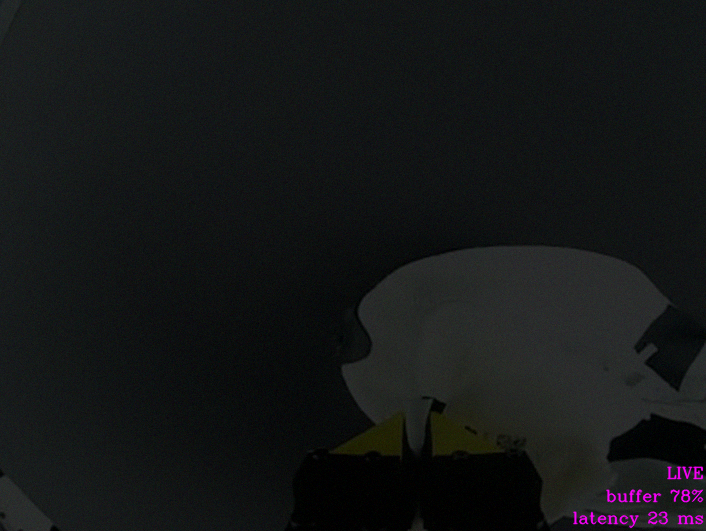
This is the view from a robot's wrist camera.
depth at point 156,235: 20.0 cm.
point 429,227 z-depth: 17.4 cm.
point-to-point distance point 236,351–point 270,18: 18.8 cm.
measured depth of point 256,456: 19.6 cm.
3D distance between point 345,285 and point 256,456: 11.6 cm.
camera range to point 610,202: 15.8 cm.
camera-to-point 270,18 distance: 18.4 cm.
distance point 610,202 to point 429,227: 9.6 cm.
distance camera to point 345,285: 18.2 cm.
